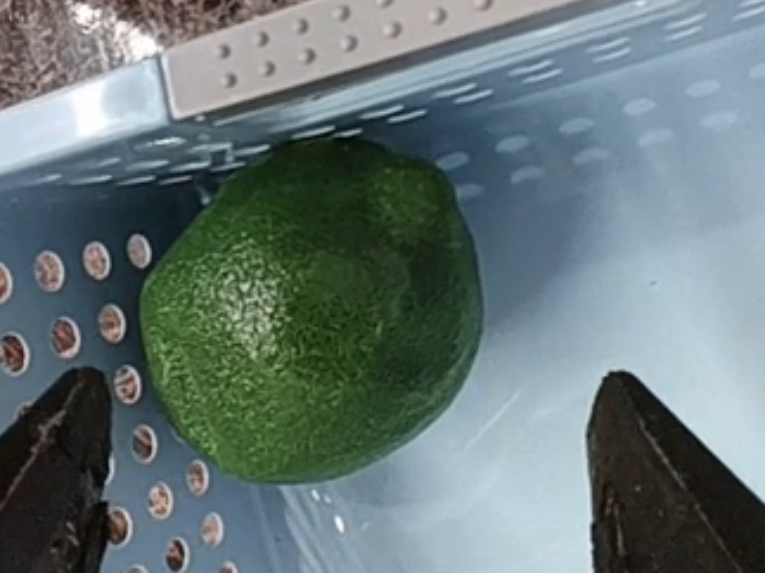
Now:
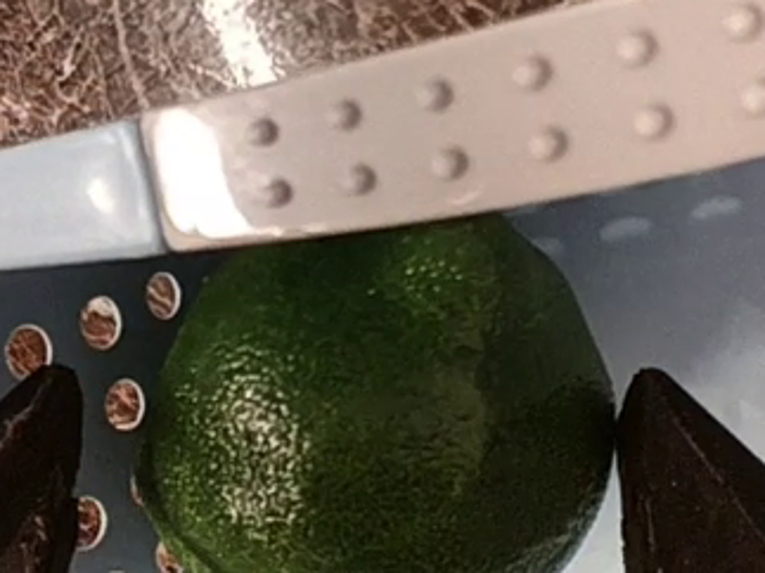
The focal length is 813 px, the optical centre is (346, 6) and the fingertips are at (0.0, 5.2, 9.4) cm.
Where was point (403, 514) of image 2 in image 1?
[342, 336]
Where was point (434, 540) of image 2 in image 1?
[355, 360]
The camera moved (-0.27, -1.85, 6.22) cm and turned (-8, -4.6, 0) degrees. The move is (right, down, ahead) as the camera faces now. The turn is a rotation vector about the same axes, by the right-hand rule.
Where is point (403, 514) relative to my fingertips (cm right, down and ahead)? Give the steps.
Match in image 1: (342, 336)
Lens distortion: too large to triangulate
Depth ~ 7.4 cm
Right of the camera ~ 0.6 cm
Down from the camera ~ 5.3 cm
Offset = (right, down, depth) - fingertips = (0.6, 5.3, 7.4) - (0.0, 5.2, 9.4) = (0.6, 0.1, -2.0) cm
Would the fingertips close on that exact spot? yes
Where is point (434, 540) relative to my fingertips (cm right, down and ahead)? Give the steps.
Match in image 1: (355, 360)
Lens distortion: too large to triangulate
Depth ~ 7.4 cm
Right of the camera ~ 0.9 cm
Down from the camera ~ 5.7 cm
Offset = (right, down, depth) - fingertips = (0.9, 5.7, 7.4) - (0.0, 5.2, 9.4) = (0.9, 0.5, -2.0) cm
Would the fingertips close on that exact spot? yes
